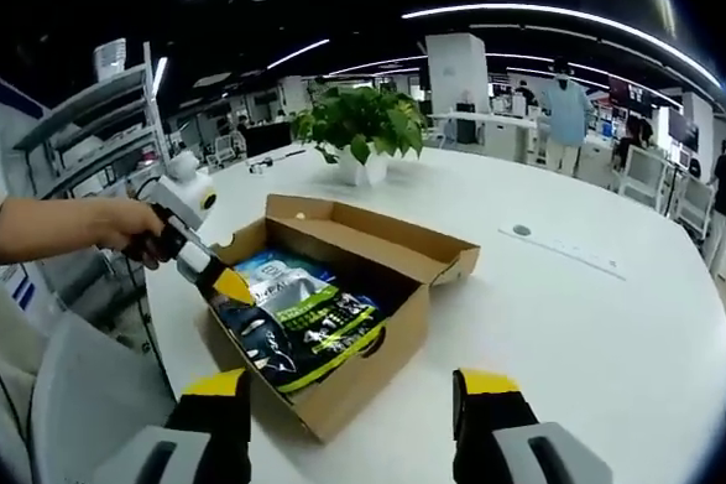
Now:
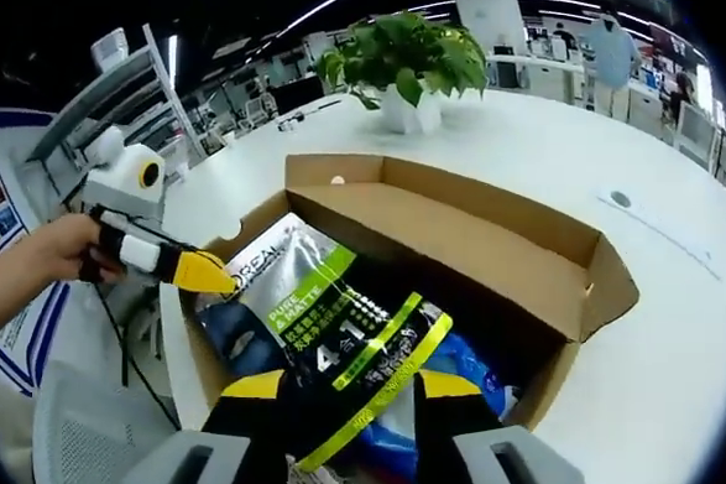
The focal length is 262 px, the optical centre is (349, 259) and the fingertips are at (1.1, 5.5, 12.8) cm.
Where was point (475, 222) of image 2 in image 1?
[391, 245]
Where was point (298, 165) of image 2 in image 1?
[275, 201]
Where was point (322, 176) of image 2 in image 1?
[290, 211]
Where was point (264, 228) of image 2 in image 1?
[250, 241]
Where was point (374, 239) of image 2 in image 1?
[323, 247]
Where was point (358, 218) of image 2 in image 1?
[315, 235]
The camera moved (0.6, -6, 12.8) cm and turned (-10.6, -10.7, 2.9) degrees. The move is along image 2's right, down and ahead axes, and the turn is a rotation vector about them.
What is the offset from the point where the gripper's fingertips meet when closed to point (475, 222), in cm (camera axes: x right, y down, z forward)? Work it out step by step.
Same point in image 1: (391, 245)
Lens distortion: too large to triangulate
Depth by eye ≈ 24.4 cm
Right of the camera ≈ 12.9 cm
Down from the camera ≈ -3.8 cm
Offset = (right, down, depth) - fingertips = (12.9, -3.8, 24.4) - (1.1, 5.5, 12.8) = (11.8, -9.3, 11.6) cm
Between the fingers? no
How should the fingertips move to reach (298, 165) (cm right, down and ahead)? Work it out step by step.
Same point in image 1: (275, 201)
Lens distortion: too large to triangulate
Depth by eye ≈ 28.1 cm
Right of the camera ≈ -5.8 cm
Down from the camera ≈ -10.8 cm
Offset = (right, down, depth) - fingertips = (-5.8, -10.8, 28.1) - (1.1, 5.5, 12.8) = (-6.9, -16.3, 15.3) cm
Between the fingers? no
